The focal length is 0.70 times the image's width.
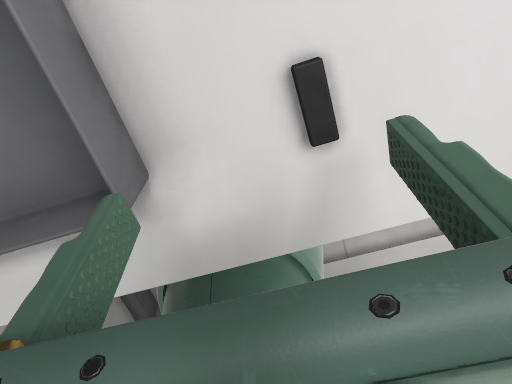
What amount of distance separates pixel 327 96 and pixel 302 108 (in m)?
0.016

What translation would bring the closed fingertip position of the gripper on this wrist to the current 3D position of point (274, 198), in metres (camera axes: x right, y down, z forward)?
(0.013, 0.010, 0.096)

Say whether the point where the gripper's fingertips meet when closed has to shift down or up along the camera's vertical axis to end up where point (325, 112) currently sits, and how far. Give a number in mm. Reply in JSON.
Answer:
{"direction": "up", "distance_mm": 40}

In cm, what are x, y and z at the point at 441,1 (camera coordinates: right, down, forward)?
(9.9, -10.1, 19.4)

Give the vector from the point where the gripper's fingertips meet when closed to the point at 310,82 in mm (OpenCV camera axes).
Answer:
(31, -56, 52)

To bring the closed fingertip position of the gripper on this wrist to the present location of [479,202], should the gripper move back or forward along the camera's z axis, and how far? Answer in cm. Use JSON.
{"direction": "back", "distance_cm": 6.3}

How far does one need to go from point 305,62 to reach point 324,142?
1.90 inches

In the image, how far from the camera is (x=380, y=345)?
0.052 metres

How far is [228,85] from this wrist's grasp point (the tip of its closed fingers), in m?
0.084

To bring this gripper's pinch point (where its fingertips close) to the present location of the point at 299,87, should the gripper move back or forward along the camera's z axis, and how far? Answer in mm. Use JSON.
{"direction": "forward", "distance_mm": 54}

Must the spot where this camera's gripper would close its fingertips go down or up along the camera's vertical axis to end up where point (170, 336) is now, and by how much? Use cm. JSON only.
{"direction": "down", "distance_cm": 3.1}

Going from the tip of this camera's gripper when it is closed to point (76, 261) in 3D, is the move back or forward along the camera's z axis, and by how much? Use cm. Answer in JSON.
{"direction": "back", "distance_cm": 3.5}

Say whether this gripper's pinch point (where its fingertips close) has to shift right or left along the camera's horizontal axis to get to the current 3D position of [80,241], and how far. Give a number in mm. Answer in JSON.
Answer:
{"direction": "left", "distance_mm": 60}

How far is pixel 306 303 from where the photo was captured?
6.2 centimetres

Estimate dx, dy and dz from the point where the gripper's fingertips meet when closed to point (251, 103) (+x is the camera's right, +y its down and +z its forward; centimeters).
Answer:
(-0.2, -4.7, 6.6)

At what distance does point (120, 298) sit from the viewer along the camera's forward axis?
1242 millimetres

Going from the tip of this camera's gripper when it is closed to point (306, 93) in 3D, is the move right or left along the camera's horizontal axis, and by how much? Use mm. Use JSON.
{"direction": "right", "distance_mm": 30}

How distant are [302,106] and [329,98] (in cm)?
1.6

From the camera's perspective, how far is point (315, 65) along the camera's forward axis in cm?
20.1

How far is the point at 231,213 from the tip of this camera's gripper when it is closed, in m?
0.104
